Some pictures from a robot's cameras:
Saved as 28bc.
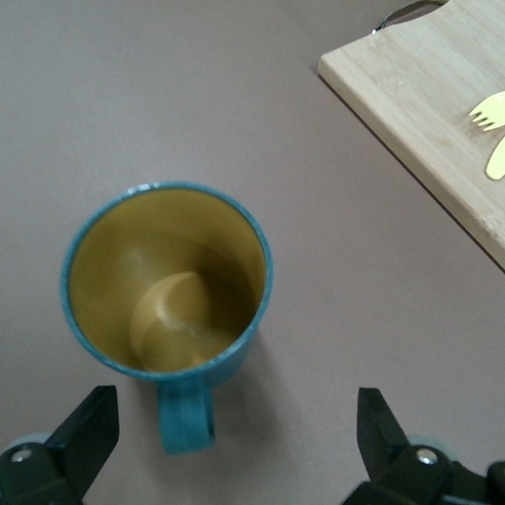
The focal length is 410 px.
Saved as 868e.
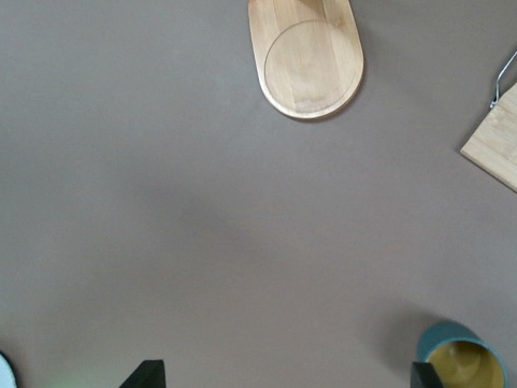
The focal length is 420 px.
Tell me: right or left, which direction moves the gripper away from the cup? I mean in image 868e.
left
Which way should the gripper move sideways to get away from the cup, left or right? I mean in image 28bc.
right
